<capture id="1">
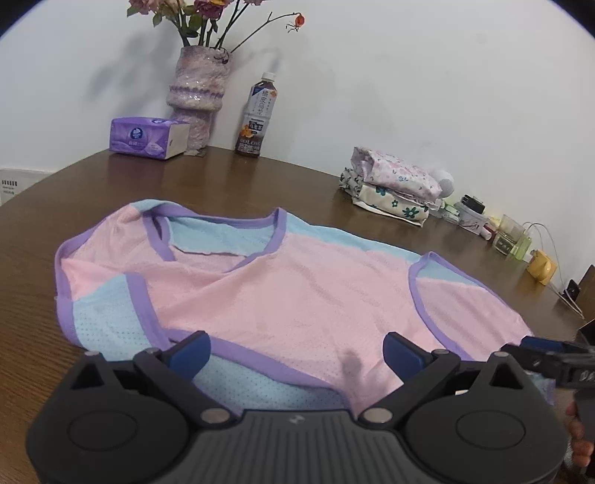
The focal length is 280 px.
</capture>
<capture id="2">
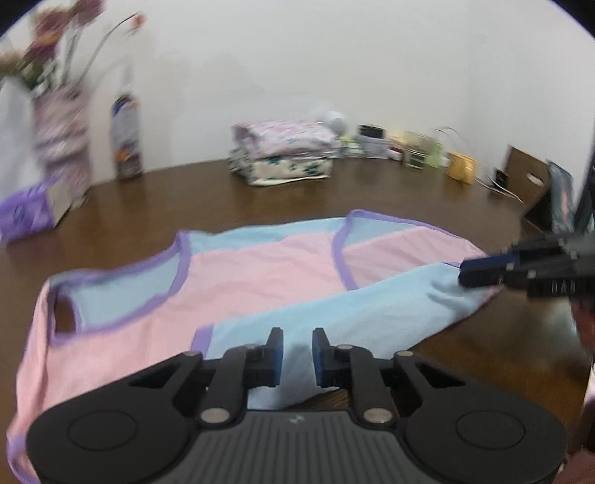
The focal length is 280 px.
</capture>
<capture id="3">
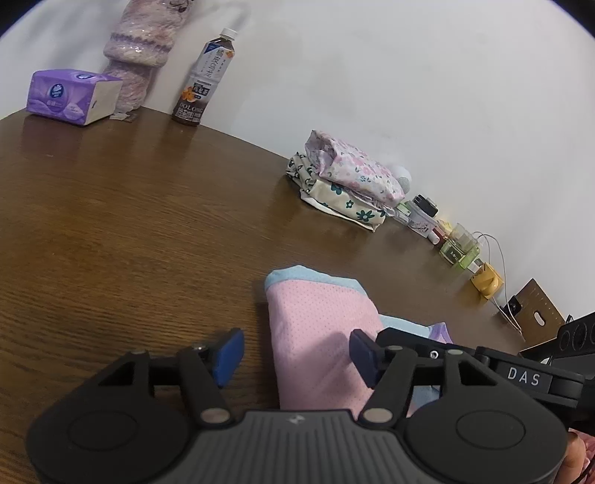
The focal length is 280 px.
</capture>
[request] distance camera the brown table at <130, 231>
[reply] 0.192 m.
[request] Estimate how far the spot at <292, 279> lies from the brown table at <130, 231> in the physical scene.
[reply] 0.136 m.
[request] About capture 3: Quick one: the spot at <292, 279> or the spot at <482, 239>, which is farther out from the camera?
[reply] The spot at <482, 239>.
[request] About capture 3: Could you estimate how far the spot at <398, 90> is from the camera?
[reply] 0.552 m.
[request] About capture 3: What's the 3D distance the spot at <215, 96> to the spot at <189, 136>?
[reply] 0.154 m.
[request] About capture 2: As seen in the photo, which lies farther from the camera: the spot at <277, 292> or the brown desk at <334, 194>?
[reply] The brown desk at <334, 194>.
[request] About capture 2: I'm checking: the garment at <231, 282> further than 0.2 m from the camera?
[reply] Yes.
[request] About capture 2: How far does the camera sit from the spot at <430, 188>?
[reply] 0.588 m.
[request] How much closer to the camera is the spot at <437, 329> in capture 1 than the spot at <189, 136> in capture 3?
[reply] 0.180 m.
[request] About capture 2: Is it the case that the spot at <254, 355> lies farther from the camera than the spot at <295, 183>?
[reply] No.
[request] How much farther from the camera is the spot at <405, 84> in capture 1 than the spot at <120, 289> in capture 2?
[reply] 0.353 m.
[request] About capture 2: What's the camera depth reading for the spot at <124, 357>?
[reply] 0.167 m.
